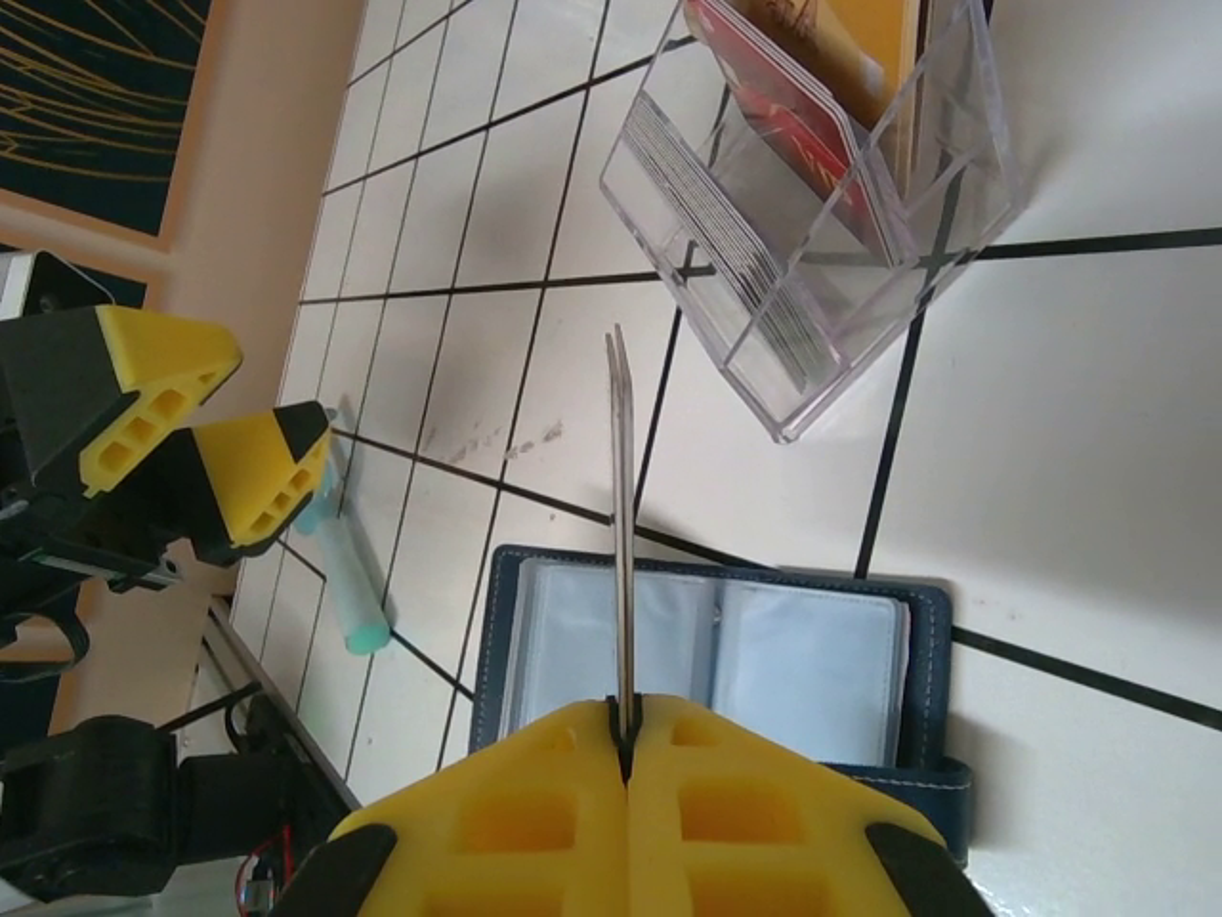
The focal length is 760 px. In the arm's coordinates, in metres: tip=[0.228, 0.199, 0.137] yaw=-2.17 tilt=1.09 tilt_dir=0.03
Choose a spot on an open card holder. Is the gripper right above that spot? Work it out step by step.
Open card holder: at (802, 669)
Going straight down, the gripper lands at: (1042, 728)
Error right in the picture ≈ -0.060 m
Error up in the picture ≈ 0.017 m
Picture right, in the arm's axes = (cos(yaw), sin(yaw)) = (cos(-2.17), sin(-2.17)) = (-0.564, -0.826)
Picture up, in the arm's axes = (-sin(yaw), cos(yaw)) = (0.826, -0.564)
Move = error right * picture right + error up * picture up = -0.060 * (-0.564, -0.826) + 0.017 * (0.826, -0.564) = (0.048, 0.040) m
New position = tip + move = (0.228, 0.199) + (0.048, 0.040) = (0.276, 0.239) m
Length of the move = sqrt(0.048^2 + 0.040^2) = 0.062 m
Lined up (within 0.02 m)? 0.062 >= 0.02, so no
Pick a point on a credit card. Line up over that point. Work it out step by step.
Credit card: at (818, 130)
Going straight down, the gripper lands at: (1042, 728)
Error right in the picture ≈ -0.001 m
Error up in the picture ≈ 0.134 m
Picture right, in the arm's axes = (cos(yaw), sin(yaw)) = (cos(-2.17), sin(-2.17)) = (-0.564, -0.826)
Picture up, in the arm's axes = (-sin(yaw), cos(yaw)) = (0.826, -0.564)
Move = error right * picture right + error up * picture up = -0.001 * (-0.564, -0.826) + 0.134 * (0.826, -0.564) = (0.111, -0.075) m
New position = tip + move = (0.228, 0.199) + (0.111, -0.075) = (0.339, 0.124) m
Length of the move = sqrt(0.111^2 + (-0.075)^2) = 0.134 m
Lined up already (within 0.02 m)? 0.134 >= 0.02, so no
